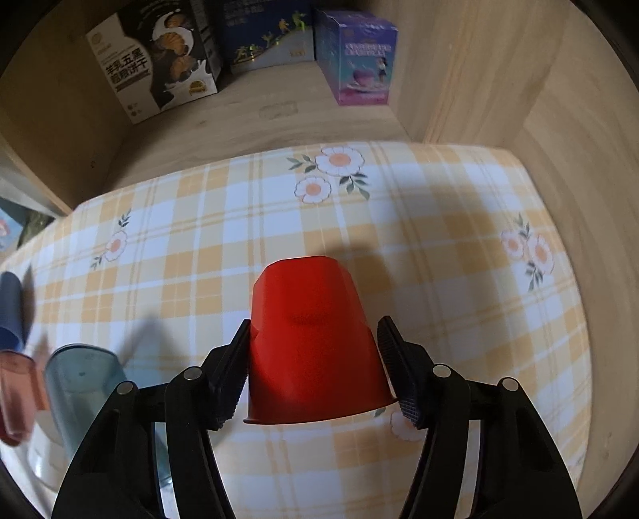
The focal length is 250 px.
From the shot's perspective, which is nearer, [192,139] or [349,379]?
[349,379]

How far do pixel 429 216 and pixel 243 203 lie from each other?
5.53 inches

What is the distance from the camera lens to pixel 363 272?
0.153 meters

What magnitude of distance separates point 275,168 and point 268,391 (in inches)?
6.59

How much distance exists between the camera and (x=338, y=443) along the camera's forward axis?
4.42 inches

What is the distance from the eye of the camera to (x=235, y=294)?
150 mm

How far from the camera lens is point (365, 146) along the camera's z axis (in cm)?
19.9

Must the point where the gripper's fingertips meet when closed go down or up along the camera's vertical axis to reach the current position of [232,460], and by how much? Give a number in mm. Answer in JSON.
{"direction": "down", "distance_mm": 81}

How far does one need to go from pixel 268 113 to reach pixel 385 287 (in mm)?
252

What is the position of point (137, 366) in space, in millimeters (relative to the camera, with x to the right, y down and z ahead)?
(-126, 72, 131)

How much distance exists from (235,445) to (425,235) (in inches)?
7.30

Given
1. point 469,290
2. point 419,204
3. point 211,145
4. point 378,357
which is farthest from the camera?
point 211,145

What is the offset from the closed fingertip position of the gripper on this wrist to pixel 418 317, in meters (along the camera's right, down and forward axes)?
(0.062, -0.004, 0.011)

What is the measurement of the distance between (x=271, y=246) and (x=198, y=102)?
1.039 feet

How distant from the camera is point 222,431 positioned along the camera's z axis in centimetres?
11.5

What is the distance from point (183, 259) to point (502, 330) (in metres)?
0.233

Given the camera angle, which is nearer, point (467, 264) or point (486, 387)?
point (486, 387)

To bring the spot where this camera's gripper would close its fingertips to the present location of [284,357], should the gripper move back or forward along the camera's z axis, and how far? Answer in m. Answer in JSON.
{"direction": "back", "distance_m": 0.046}

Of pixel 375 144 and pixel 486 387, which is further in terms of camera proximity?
pixel 375 144

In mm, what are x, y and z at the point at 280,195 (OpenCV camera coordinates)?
(-26, -52, 179)

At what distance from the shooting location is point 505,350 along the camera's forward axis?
0.126m

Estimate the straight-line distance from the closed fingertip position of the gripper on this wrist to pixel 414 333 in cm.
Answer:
5.9

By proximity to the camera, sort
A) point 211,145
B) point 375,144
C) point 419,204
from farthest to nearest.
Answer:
point 211,145
point 375,144
point 419,204

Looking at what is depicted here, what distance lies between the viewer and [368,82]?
229 mm

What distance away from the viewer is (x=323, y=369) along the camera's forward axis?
0.079m

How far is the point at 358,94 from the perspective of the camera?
0.244m

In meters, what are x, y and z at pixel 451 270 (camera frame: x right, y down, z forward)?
(0.093, 0.004, 0.151)
